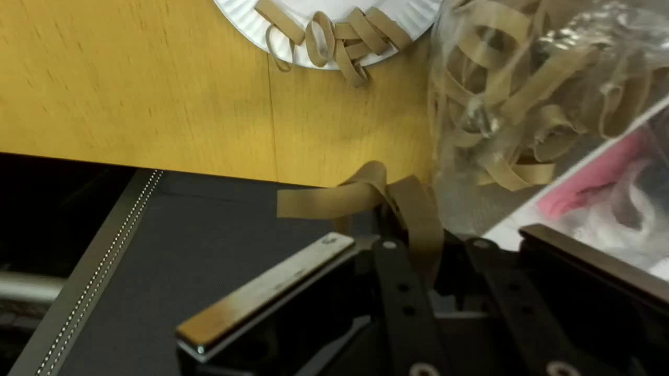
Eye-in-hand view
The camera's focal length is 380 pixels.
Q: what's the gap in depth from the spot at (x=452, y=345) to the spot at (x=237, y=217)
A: 472mm
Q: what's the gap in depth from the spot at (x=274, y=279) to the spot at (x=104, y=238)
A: 433mm
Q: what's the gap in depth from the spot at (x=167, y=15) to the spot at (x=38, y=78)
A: 76mm
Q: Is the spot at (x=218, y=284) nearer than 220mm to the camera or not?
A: No
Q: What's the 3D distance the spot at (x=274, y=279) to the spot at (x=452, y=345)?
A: 49mm
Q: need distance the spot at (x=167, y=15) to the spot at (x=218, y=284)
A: 324mm
